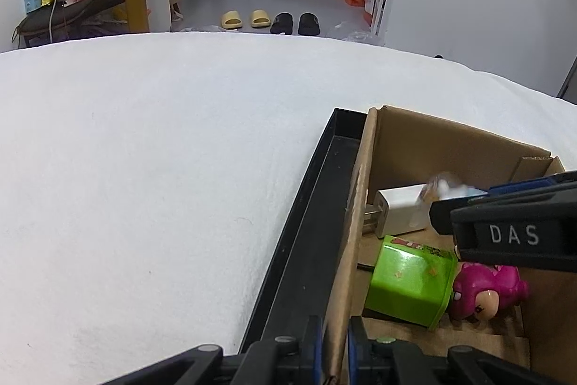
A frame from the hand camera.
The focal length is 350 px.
In a mirrored, selfie-style preview of this shot, which way from the magenta toy is the white charger: left or right?
Options: left | right

right

Would pushing the white charger to the left, as seen from the camera, move it toward the magenta toy?
Options: yes | no

no

Suppose the image is mirrored top-to-bottom; is the white charger then positioned lower in it than the green block located at column 407, row 284?
Options: yes | no

yes

